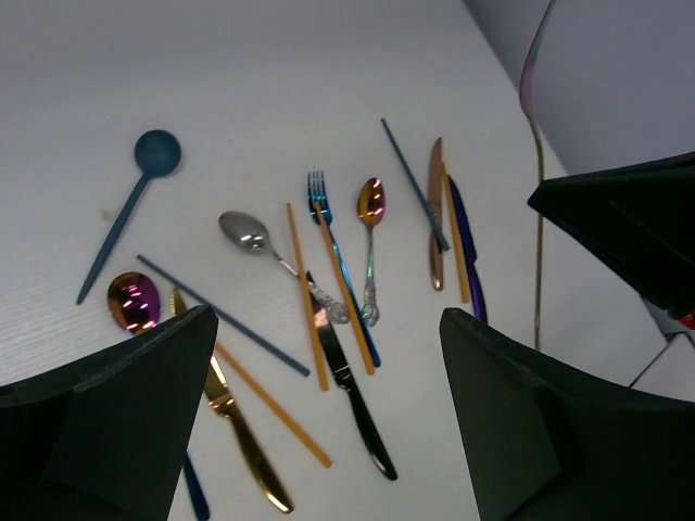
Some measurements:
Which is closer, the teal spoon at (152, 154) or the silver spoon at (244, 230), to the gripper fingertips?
the silver spoon
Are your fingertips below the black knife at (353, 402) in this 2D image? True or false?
false
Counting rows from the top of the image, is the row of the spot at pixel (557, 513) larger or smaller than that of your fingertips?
larger
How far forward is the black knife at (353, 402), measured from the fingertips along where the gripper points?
about 3.0 in
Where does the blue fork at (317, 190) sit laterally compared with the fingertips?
left: 0.9 in
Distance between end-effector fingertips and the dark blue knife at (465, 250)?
about 15.8 in
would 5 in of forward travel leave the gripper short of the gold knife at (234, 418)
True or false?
false
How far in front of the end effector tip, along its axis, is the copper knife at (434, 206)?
about 12.1 in
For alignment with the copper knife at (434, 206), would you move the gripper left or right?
right
